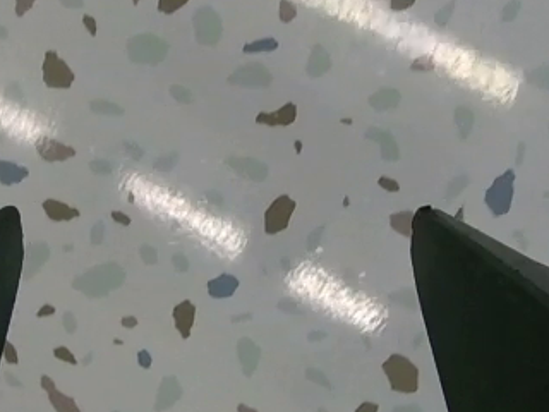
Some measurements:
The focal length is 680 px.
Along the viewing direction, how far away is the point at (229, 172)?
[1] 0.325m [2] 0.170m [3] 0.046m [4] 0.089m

1

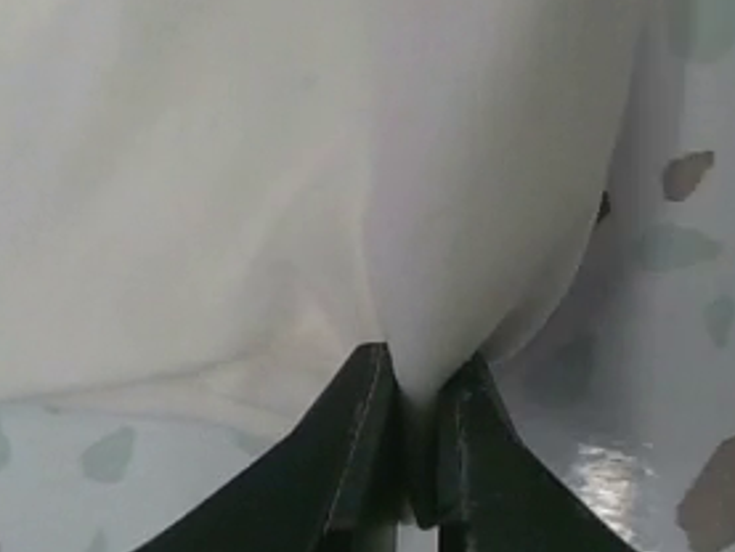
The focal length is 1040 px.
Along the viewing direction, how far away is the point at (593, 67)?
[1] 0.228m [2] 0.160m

2

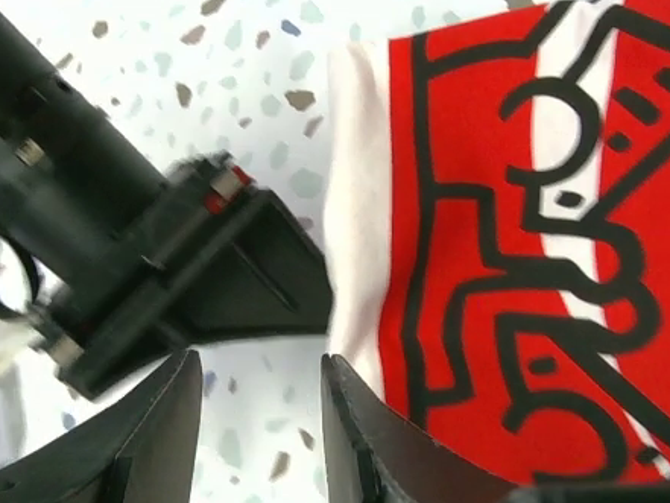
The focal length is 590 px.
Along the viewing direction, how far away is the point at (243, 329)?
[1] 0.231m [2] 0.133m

1

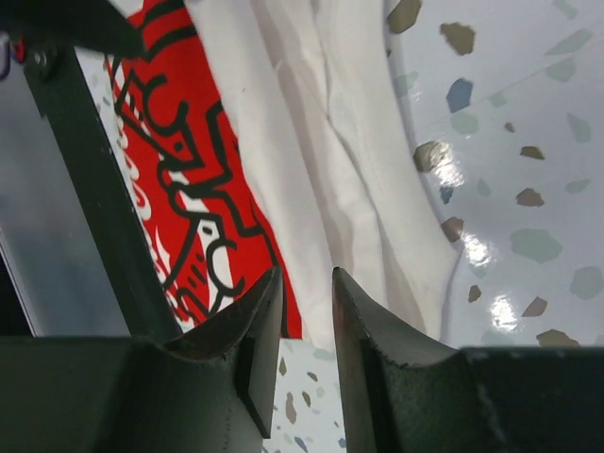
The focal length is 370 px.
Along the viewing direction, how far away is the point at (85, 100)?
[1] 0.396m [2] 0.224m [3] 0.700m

1

